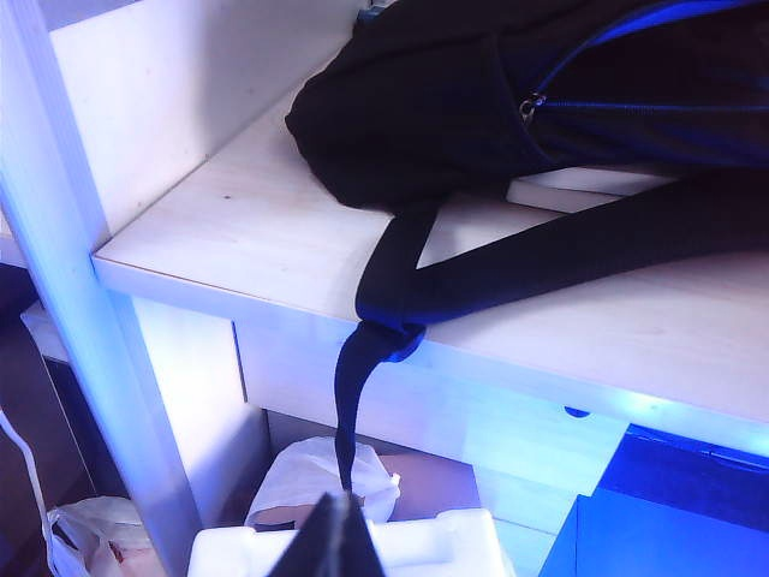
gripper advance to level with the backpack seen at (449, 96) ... 28 cm.
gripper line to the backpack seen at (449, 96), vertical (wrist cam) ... 2 cm up.
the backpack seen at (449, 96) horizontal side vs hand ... Right.
